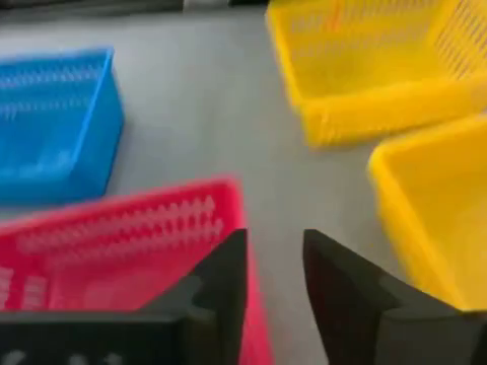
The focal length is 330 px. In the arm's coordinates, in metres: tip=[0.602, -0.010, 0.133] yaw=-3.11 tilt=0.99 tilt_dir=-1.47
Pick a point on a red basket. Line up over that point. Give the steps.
Red basket: at (112, 258)
Where the gripper would land: (284, 323)
Offset right in the picture ≈ -0.115 m
Offset up in the picture ≈ 0.044 m
Picture right, in the arm's axes = (cos(yaw), sin(yaw)) = (cos(-3.11), sin(-3.11)) = (-1.000, -0.032)
Picture up, in the arm's axes = (-sin(yaw), cos(yaw)) = (0.032, -1.000)
Move = offset right * picture right + offset up * picture up = -0.115 * (-1.000, -0.032) + 0.044 * (0.032, -1.000) = (0.116, -0.040) m
New position = tip + move = (0.602, -0.010) + (0.116, -0.040) = (0.718, -0.050) m
Length of the move = sqrt(0.116^2 + (-0.040)^2) = 0.123 m
Lined up before moving (within 0.02 m)? 0.123 >= 0.02, so no
